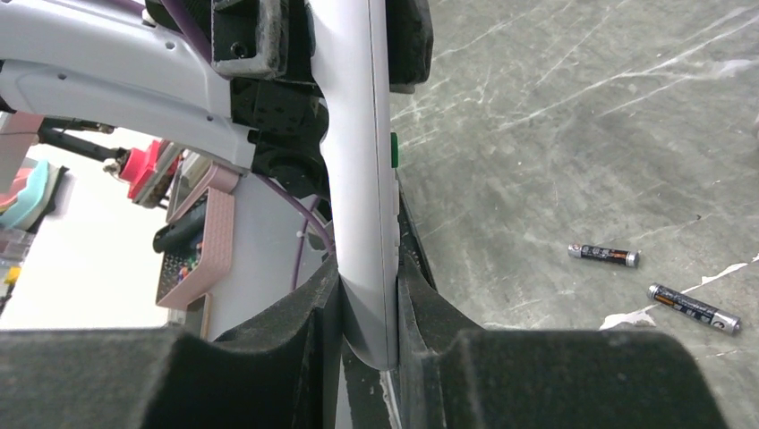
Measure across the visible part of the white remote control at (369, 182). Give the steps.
Real size ≈ 1.9 cm
Edges: (330, 186), (396, 181)
Apparent size = √((396 − 330)² + (186 − 181)²) = 66 px
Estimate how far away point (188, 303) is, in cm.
69.7
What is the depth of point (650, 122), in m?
0.275
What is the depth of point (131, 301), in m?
2.287
